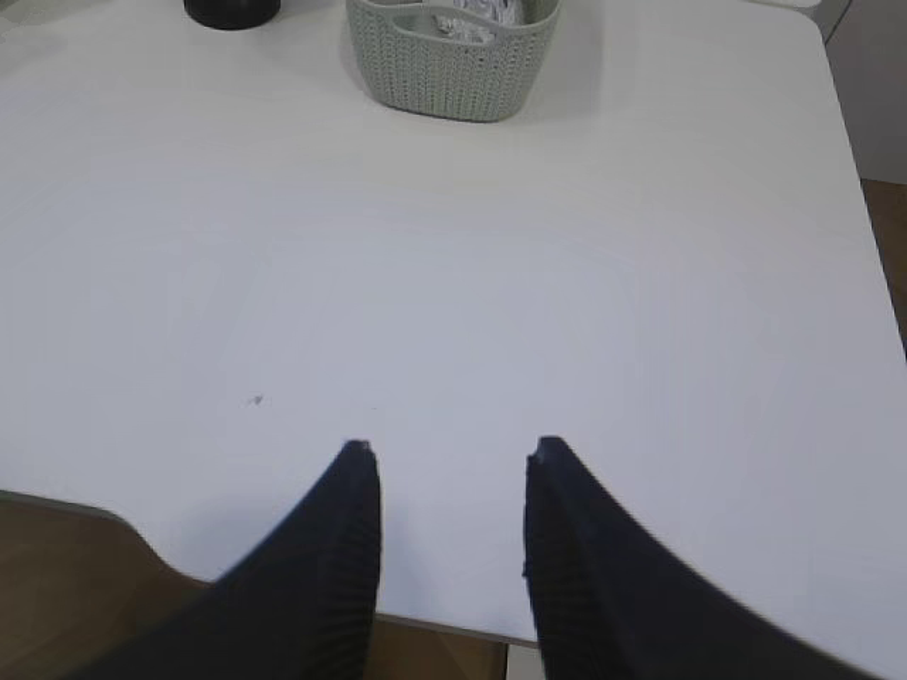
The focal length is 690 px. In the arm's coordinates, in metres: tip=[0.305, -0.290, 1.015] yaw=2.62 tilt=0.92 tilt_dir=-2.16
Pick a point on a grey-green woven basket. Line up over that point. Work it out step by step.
Grey-green woven basket: at (454, 64)
Going straight down, the gripper lands at: (400, 607)
Offset right in the picture ≈ 0.030 m
Offset up in the picture ≈ 0.341 m
Picture right, in the arm's axes = (cos(yaw), sin(yaw)) = (cos(2.62), sin(2.62)) = (-0.867, 0.498)
Picture up, in the arm's axes = (-sin(yaw), cos(yaw)) = (-0.498, -0.867)
Move = offset right × picture right + offset up × picture up = 0.030 × (-0.867, 0.498) + 0.341 × (-0.498, -0.867) = (-0.196, -0.281) m
Goal = tip + move = (0.305, -0.290) + (-0.196, -0.281) = (0.109, -0.571) m
Distance to move = √((-0.196)² + (-0.281)²) = 0.343 m
Already lined up (within 0.02 m)? 0.343 ≥ 0.02, so no
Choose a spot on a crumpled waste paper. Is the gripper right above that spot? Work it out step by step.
Crumpled waste paper: at (481, 31)
Going straight down, the gripper lands at: (400, 607)
Offset right in the picture ≈ 0.045 m
Offset up in the picture ≈ 0.343 m
Picture right, in the arm's axes = (cos(yaw), sin(yaw)) = (cos(2.62), sin(2.62)) = (-0.867, 0.498)
Picture up, in the arm's axes = (-sin(yaw), cos(yaw)) = (-0.498, -0.867)
Move = offset right × picture right + offset up × picture up = 0.045 × (-0.867, 0.498) + 0.343 × (-0.498, -0.867) = (-0.210, -0.275) m
Goal = tip + move = (0.305, -0.290) + (-0.210, -0.275) = (0.095, -0.565) m
Distance to move = √((-0.210)² + (-0.275)²) = 0.346 m
Lined up (within 0.02 m)? 0.346 ≥ 0.02, so no
